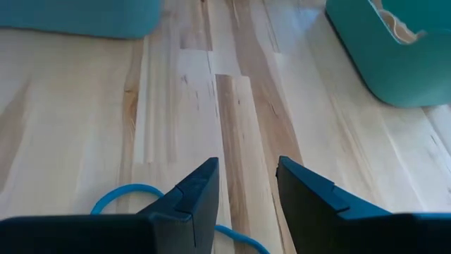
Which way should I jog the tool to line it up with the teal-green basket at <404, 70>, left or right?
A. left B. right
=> B
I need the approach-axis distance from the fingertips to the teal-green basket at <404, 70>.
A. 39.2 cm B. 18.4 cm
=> B
